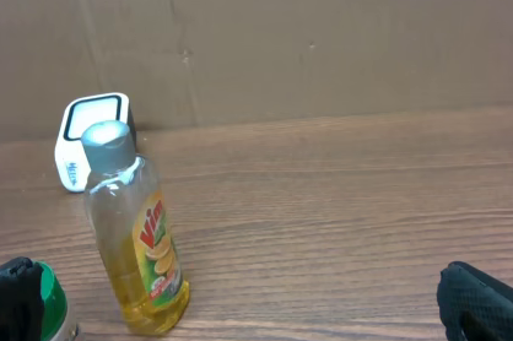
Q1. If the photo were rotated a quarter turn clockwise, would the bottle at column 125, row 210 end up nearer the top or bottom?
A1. Top.

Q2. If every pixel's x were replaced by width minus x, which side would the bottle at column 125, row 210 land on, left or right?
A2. Right.

